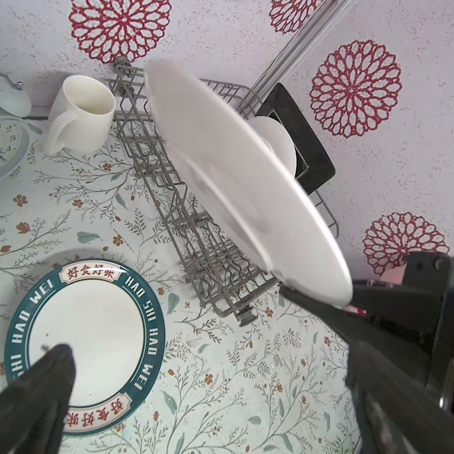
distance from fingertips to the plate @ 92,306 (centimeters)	31.9
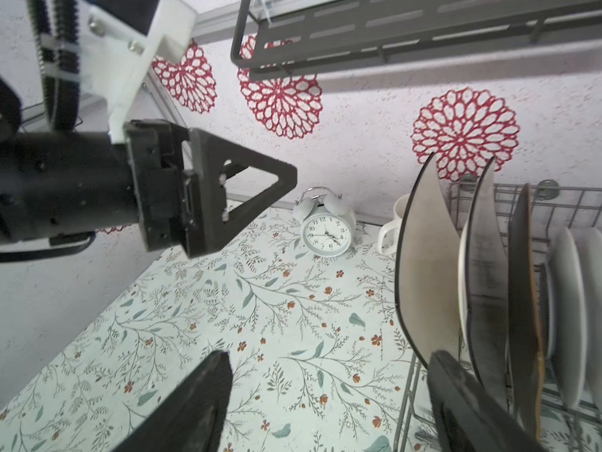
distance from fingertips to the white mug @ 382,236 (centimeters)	43.4
